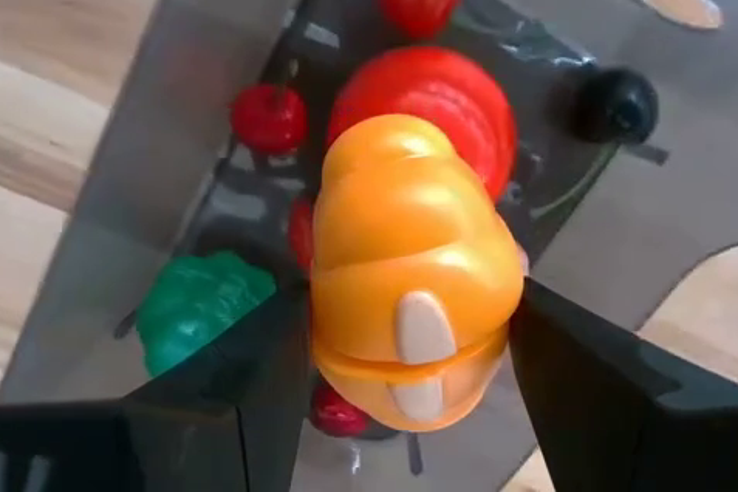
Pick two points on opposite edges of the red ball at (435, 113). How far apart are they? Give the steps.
Physical size ≈ 4.8 cm
Edges: (348, 81), (515, 143)
Apparent size = √((515 − 348)² + (143 − 81)²) = 178 px
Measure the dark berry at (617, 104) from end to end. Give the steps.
Physical size ≈ 2.2 cm
Edges: (617, 68), (617, 141)
Apparent size = 141 − 68 = 73 px
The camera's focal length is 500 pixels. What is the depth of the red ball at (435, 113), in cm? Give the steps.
Depth = focal length × physical size ÷ apparent size = 500 × 4.8 ÷ 178 = 13.5 cm
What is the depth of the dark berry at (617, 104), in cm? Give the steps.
Depth = focal length × physical size ÷ apparent size = 500 × 2.2 ÷ 73 = 15.1 cm
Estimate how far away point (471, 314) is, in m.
0.090
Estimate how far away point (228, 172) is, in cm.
17.9
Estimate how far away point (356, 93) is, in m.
0.133
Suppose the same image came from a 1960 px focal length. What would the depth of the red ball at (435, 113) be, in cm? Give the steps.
Depth = focal length × physical size ÷ apparent size = 1960 × 4.8 ÷ 178 = 52.9 cm
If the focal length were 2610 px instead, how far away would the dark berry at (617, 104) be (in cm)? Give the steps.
Depth = focal length × physical size ÷ apparent size = 2610 × 2.2 ÷ 73 = 78.7 cm
